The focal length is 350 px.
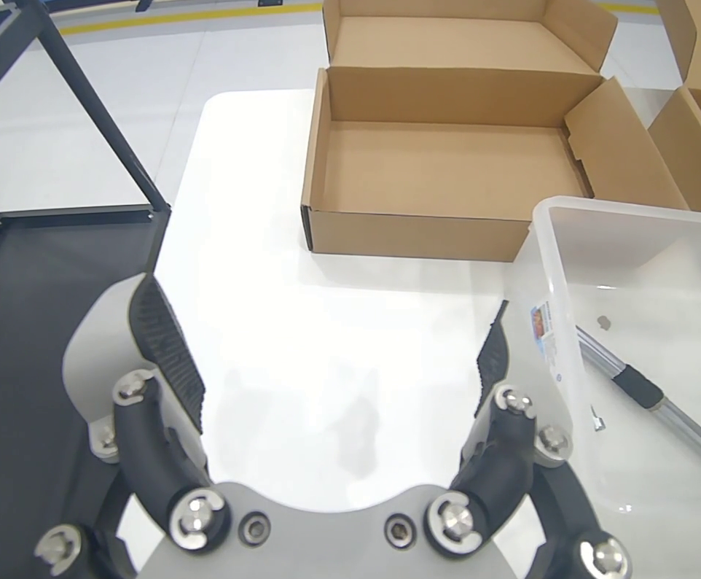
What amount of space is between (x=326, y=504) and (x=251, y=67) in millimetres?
1839

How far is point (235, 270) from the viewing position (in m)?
0.335

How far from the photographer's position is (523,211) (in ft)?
1.252

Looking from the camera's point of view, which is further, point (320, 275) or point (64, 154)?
point (64, 154)

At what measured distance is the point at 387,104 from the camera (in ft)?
1.389

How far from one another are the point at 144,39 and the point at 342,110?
6.565 feet

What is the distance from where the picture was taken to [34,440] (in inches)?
16.37

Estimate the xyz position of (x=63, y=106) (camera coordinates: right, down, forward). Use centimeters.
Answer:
(-143.0, -91.5, 154.1)

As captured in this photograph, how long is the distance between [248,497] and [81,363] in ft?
0.181

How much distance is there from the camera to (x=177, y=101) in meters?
1.469

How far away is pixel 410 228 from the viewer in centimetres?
30.4

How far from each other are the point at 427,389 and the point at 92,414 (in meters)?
0.250

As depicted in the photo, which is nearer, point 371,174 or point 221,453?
point 221,453

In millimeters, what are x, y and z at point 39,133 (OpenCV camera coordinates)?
(-1472, -742, 1454)

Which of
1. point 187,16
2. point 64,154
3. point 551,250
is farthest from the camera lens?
point 187,16

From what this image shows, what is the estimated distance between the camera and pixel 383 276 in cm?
33.6

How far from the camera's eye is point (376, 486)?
25.9 centimetres

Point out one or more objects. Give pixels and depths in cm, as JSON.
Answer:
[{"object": "black metal rack", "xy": [30, 278], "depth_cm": 52.7}, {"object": "bin", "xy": [651, 214], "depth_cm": 27.0}]
